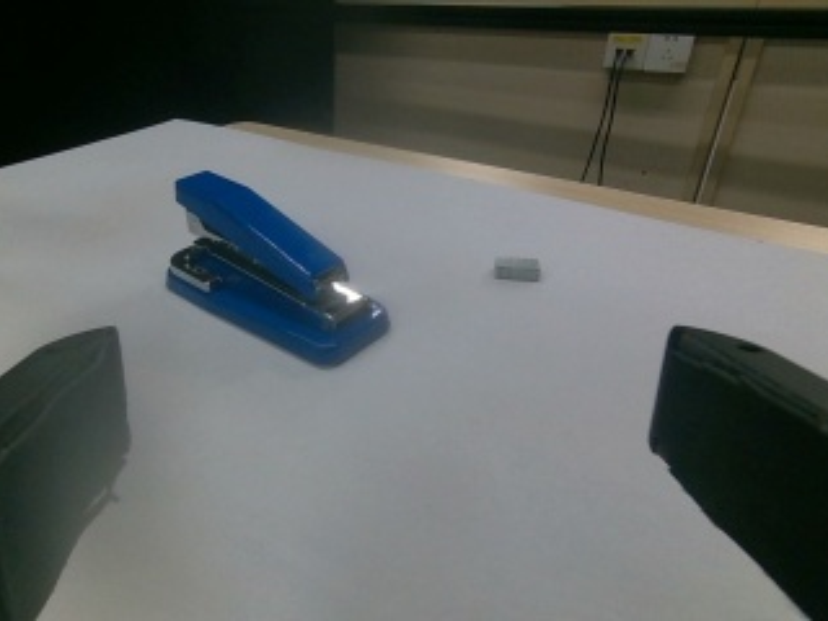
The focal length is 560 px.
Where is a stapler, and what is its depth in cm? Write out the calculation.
Location: (257, 270)
Edge pixels: (246, 326), (296, 227)
Span in the image = √((296 − 246)² + (326 − 227)²) = 111 px
True span ≈ 5.5 cm
Depth = focal length × true span ÷ span in the image = 560 × 5.5 ÷ 111 = 27.7 cm
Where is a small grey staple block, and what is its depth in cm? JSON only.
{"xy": [516, 267], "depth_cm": 31.4}
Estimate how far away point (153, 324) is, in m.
0.293
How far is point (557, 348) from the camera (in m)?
0.262
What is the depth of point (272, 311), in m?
0.277
